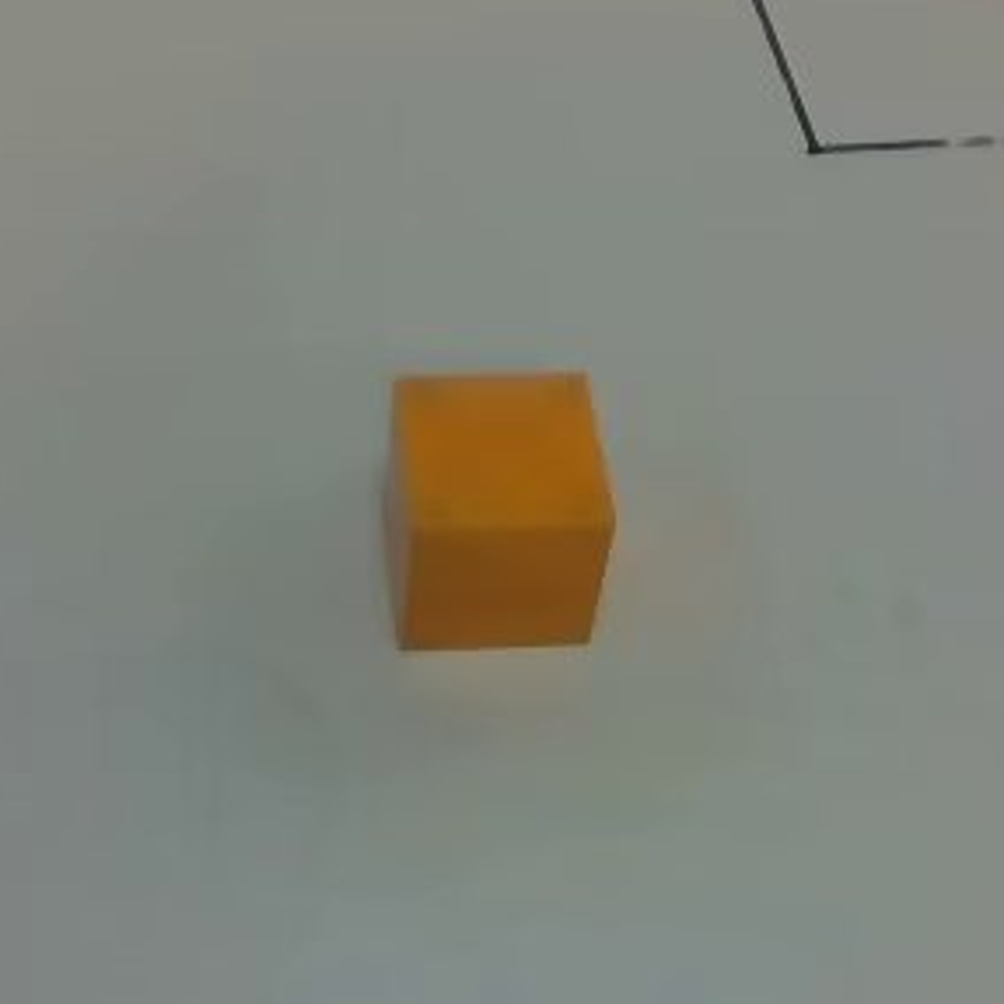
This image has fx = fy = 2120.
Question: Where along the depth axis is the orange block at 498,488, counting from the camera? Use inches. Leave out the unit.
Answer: 15.5

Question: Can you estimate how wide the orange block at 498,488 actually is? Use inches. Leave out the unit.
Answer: 1.6

